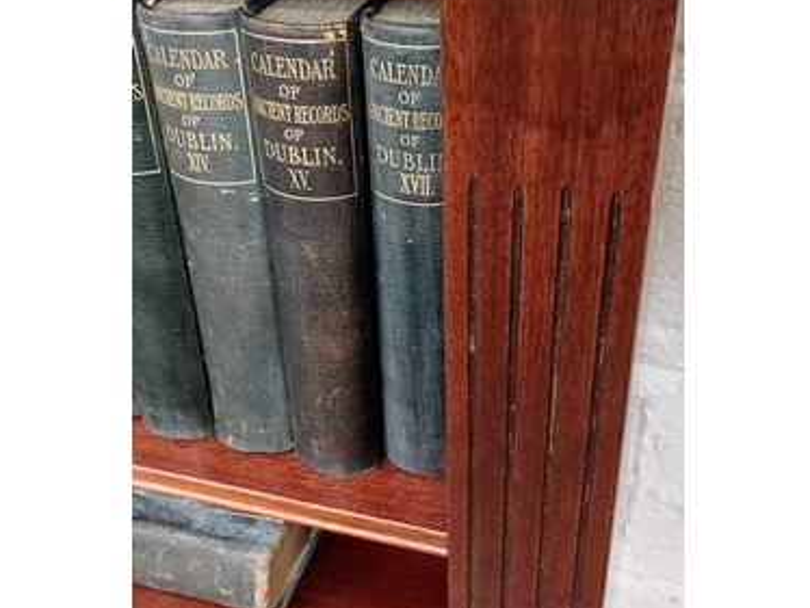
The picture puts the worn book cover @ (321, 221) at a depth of 68.7 cm.
